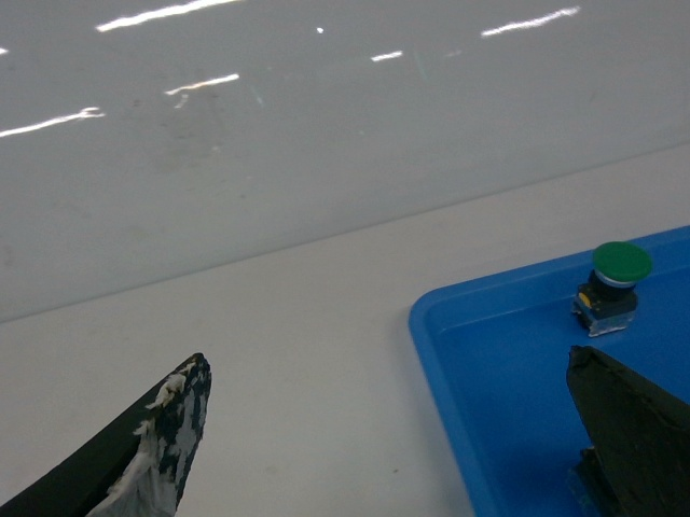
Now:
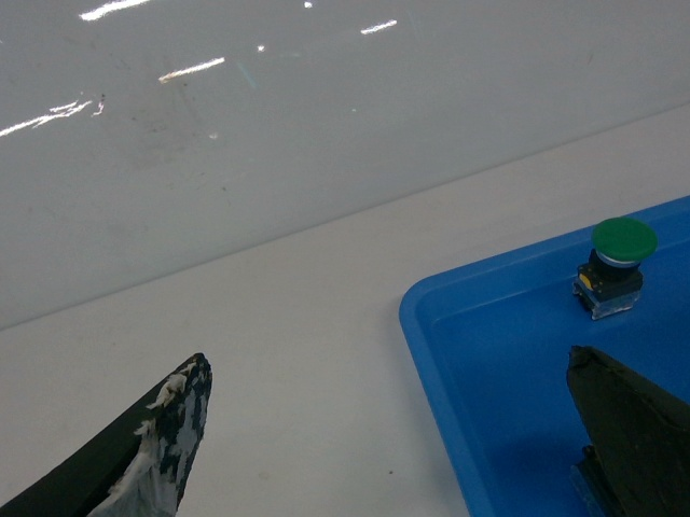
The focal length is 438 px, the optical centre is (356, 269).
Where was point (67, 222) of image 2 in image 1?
[88, 219]
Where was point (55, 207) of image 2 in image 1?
[79, 203]
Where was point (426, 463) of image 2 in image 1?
[430, 464]
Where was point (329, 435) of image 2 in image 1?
[337, 434]
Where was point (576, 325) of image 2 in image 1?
[574, 341]
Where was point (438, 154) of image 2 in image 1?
[447, 176]
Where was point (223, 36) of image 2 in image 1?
[255, 53]
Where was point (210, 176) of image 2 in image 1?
[230, 183]
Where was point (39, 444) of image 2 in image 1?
[49, 431]
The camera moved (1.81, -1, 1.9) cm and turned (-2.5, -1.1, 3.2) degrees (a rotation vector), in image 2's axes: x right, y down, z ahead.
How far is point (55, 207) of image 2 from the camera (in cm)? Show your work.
In image 1: (79, 203)
Lens distortion: small
With the camera's turn undone = (79, 203) rotated by (2.5, 1.1, -3.2) degrees = (85, 200)
Shift in x = 85 - 55 = 30 px
Pixels from centre = 85 - 356 = -271 px
Depth = (focal length × move right - pixels from centre × move ahead) / shift = (438 × 1.81 - (-271) × 1.9) / 30 = (792.78 - (-514.9)) / 30 = 1307.68 / 30 = 43.6 cm
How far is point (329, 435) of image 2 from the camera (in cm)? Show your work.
In image 1: (337, 434)
Lens distortion: small
With the camera's turn undone = (337, 434) rotated by (2.5, 1.1, -3.2) degrees = (354, 413)
Shift in x = 354 - 329 = 25 px
Pixels from centre = 354 - 356 = -2 px
Depth = (focal length × move right - pixels from centre × move ahead) / shift = (438 × 1.81 - (-2) × 1.9) / 25 = (792.78 - (-3.8)) / 25 = 796.58 / 25 = 31.9 cm
